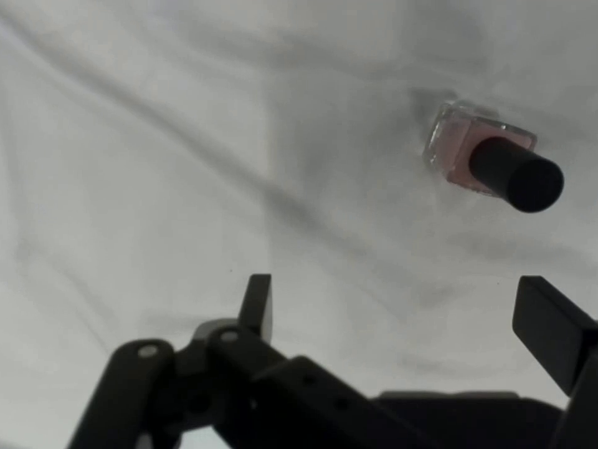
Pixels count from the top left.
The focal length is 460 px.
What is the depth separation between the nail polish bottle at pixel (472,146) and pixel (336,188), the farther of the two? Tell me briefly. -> by 5.2 cm
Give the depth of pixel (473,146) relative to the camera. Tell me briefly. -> Roughly 17.3 cm.
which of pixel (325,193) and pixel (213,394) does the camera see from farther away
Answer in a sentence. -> Pixel (325,193) is further away.
